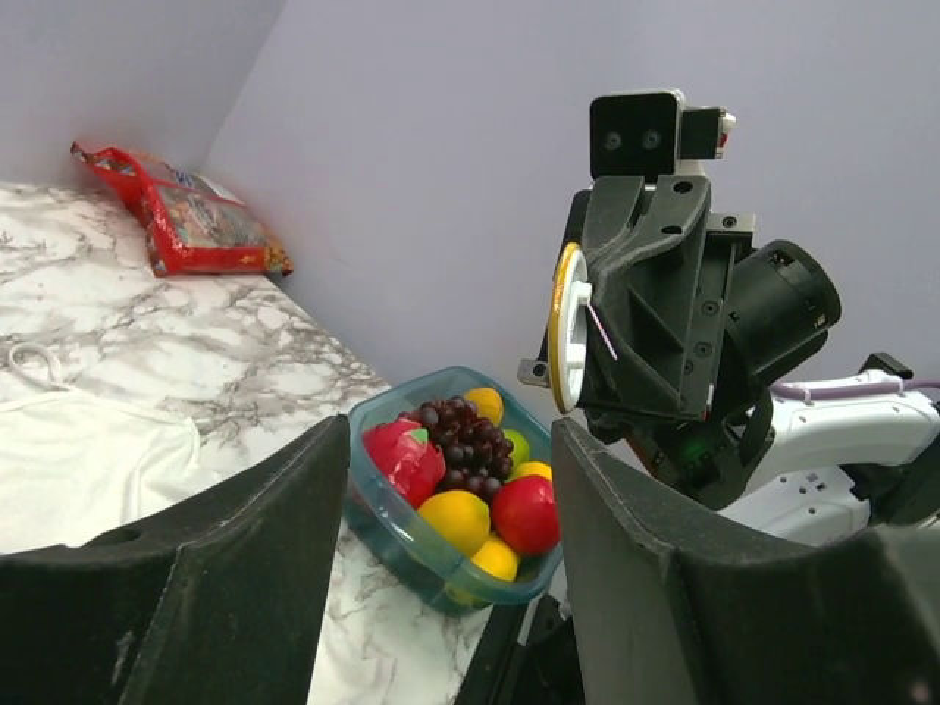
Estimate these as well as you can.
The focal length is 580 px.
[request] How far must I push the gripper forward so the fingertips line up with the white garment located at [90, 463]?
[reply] 13.6 cm or so.
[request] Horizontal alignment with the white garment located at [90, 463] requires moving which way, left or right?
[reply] Left, no doubt.
